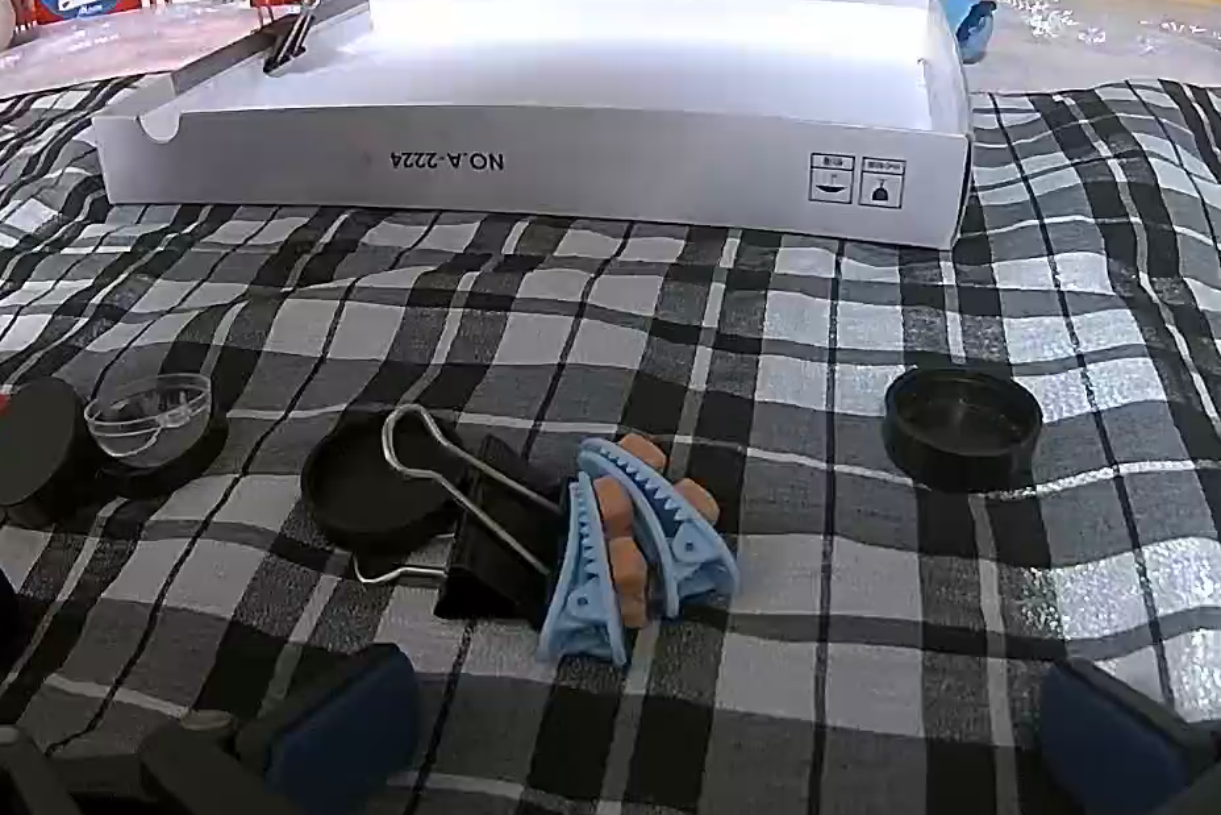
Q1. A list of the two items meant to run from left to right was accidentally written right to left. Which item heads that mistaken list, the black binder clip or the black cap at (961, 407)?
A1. The black cap.

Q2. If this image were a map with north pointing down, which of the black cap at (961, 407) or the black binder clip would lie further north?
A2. The black binder clip.

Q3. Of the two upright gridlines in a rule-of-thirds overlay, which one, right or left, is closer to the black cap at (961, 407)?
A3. Right.

